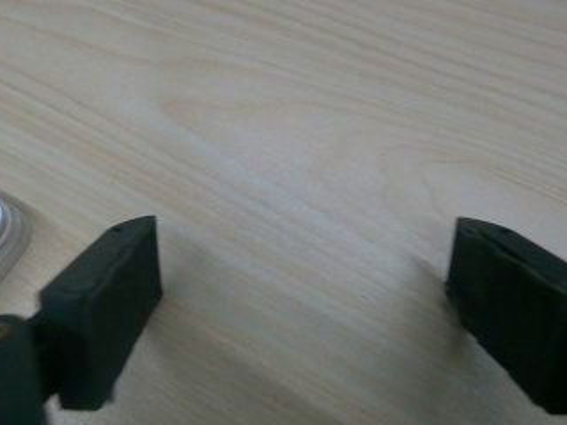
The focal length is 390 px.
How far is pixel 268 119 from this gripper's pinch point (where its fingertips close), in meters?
0.042

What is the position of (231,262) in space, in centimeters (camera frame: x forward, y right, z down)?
(10.6, -1.4, 1.4)

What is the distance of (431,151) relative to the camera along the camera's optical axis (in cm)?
12.4

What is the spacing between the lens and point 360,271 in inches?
4.16

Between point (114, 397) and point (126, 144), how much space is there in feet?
0.245

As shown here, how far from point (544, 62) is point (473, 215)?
0.240ft

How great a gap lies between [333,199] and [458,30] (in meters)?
0.090

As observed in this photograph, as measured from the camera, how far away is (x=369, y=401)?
0.092 metres

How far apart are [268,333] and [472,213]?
0.069m

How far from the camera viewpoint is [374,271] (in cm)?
10.6

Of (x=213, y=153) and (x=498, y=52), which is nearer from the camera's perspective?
(x=213, y=153)

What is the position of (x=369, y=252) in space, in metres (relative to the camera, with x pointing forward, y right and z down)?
(0.108, 0.024, 0.011)

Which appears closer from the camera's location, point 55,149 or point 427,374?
point 427,374

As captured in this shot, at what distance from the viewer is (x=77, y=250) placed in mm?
107

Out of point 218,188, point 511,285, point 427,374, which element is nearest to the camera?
point 511,285

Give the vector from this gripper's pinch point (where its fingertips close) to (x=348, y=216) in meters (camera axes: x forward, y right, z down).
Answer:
(0.000, 0.014, -0.005)

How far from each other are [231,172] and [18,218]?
0.201ft

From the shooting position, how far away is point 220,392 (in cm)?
9.2

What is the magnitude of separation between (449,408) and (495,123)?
0.296ft

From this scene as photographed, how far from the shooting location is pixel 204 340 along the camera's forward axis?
97mm

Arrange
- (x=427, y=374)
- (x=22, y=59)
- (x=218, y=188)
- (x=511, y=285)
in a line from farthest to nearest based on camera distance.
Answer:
(x=22, y=59), (x=218, y=188), (x=427, y=374), (x=511, y=285)

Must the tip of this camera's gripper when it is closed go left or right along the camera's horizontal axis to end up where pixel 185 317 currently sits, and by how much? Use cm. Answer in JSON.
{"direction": "left", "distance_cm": 3.0}

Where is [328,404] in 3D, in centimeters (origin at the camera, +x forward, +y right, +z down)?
(9.1, 1.1, 4.5)

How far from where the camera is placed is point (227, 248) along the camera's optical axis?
0.108 metres

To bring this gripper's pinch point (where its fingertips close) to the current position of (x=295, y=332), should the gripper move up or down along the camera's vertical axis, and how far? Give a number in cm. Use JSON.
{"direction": "down", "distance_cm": 2.4}

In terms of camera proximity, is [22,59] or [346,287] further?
[22,59]

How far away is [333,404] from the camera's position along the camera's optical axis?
91mm
